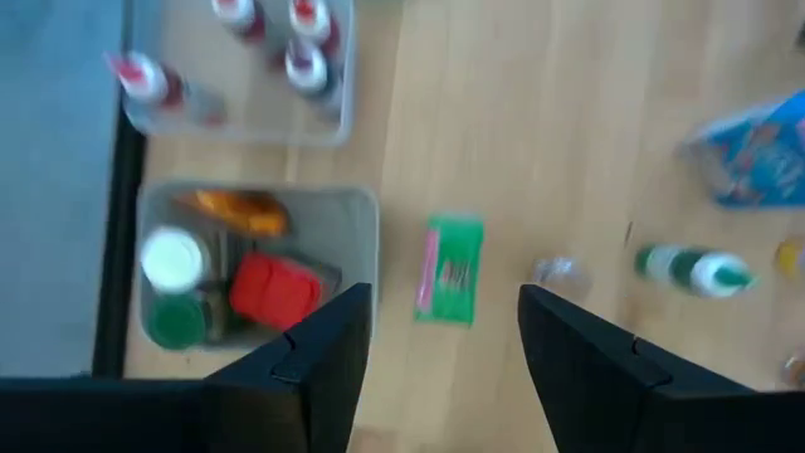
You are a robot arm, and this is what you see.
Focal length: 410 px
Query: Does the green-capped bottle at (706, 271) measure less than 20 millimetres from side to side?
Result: No.
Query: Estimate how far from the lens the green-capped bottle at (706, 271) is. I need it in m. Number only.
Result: 0.288
